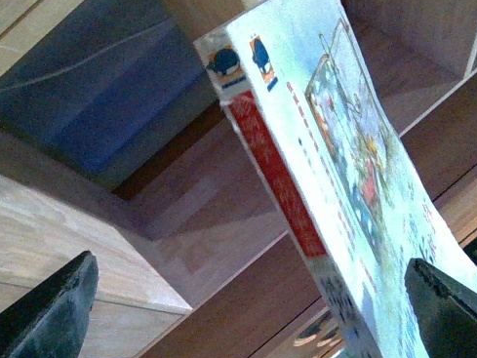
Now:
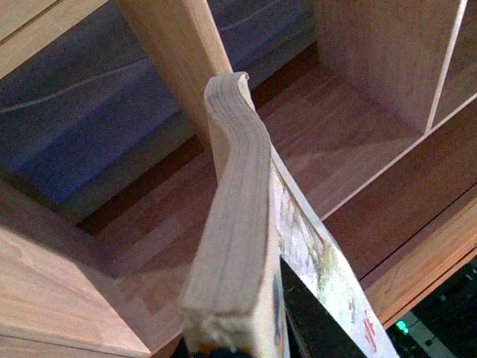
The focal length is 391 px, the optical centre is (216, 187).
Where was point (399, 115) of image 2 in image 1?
[436, 59]
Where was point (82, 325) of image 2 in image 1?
[128, 283]
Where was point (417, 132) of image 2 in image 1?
[455, 76]
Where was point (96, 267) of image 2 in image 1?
[134, 231]
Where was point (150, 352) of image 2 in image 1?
[192, 308]
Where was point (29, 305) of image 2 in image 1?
hidden
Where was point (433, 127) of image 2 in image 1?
[473, 69]
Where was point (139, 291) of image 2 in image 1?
[177, 252]
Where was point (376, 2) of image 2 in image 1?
out of view
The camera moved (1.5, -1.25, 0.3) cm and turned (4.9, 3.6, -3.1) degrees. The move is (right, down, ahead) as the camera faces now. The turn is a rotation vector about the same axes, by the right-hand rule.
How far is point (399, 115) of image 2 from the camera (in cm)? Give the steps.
Same point in image 1: (436, 59)
Lens distortion: small
With the camera's turn undone = (436, 59) rotated by (-4.9, -3.6, 3.1) degrees = (406, 109)
Shift in x = 406 − 399 = 7 px, too small to triangulate
Depth ≈ 72.5 cm
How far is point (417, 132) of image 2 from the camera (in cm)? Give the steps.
Same point in image 1: (455, 76)
Lens distortion: small
With the camera's turn undone = (455, 76) rotated by (-4.9, -3.6, 3.1) degrees = (423, 126)
Shift in x = 423 − 417 = 6 px, too small to triangulate
Depth ≈ 70.8 cm
